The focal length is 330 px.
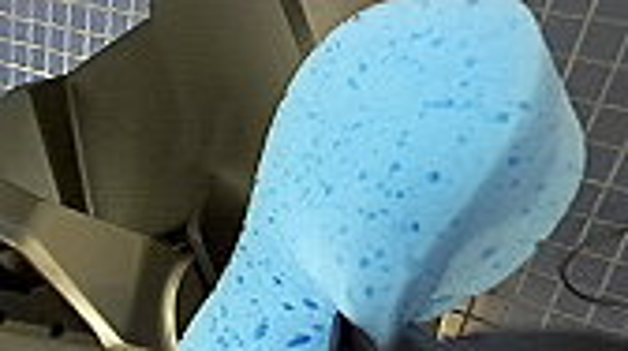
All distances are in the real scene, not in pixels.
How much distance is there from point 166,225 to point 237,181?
12.1 cm

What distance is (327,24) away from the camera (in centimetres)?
26.1

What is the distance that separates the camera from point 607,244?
48.7 centimetres

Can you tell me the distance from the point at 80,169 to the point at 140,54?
0.515 feet

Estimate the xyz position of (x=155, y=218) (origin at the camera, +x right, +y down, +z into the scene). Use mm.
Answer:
(-164, 44, 357)

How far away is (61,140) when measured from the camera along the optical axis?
38.9 cm

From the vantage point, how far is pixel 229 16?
0.948ft

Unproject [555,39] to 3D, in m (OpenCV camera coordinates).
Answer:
(0.354, -0.198, 0.459)

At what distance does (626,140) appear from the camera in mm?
462

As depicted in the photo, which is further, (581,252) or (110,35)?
(110,35)

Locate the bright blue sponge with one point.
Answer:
[413,188]

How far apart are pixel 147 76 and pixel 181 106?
0.320ft

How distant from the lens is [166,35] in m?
0.311

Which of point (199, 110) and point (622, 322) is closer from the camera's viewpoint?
point (199, 110)

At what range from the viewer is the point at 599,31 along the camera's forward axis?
0.445 m

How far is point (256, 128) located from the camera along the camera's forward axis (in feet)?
0.934

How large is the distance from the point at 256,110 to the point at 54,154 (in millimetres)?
267

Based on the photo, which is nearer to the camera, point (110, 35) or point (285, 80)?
point (285, 80)
